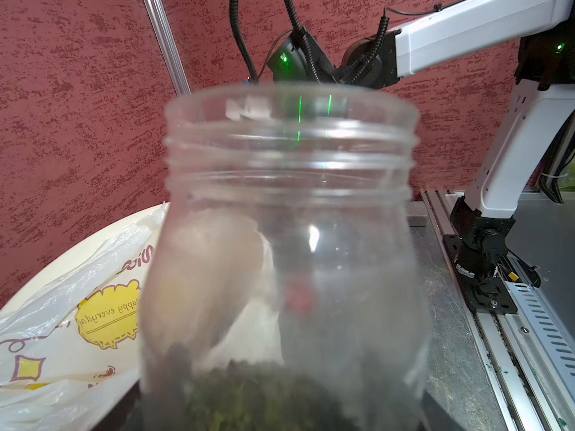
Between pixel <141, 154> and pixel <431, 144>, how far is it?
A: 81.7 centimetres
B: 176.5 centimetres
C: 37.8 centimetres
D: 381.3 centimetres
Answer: A: 81.7 centimetres
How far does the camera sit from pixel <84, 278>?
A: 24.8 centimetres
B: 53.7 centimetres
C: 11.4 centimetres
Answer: A: 24.8 centimetres
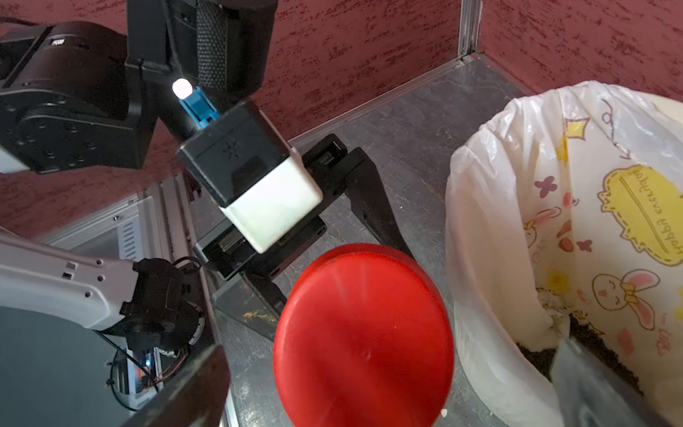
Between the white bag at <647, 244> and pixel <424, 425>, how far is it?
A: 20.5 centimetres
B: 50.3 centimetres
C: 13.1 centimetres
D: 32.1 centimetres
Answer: D: 32.1 centimetres
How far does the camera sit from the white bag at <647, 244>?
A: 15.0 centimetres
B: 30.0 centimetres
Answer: B: 30.0 centimetres
